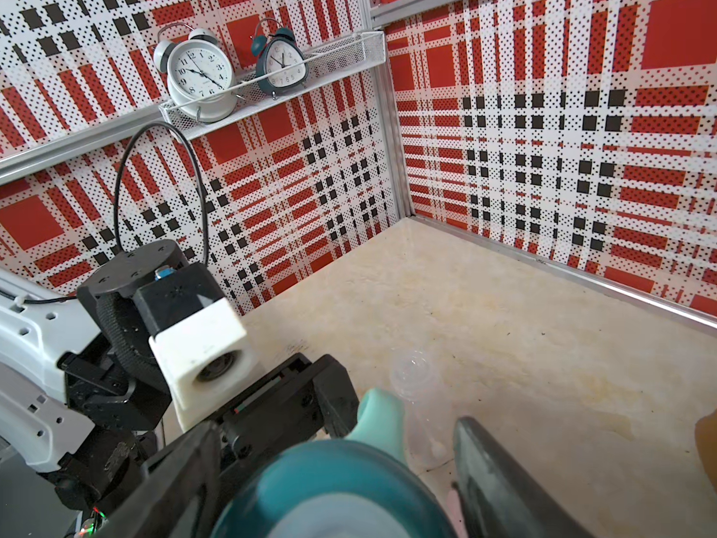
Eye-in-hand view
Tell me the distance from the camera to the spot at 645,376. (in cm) 45.3 centimeters.
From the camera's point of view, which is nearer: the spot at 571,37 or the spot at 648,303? The spot at 571,37.
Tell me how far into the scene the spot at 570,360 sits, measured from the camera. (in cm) 49.3 centimeters.
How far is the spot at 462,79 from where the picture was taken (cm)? 64.6 centimeters.
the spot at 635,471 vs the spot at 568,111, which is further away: The spot at 568,111.
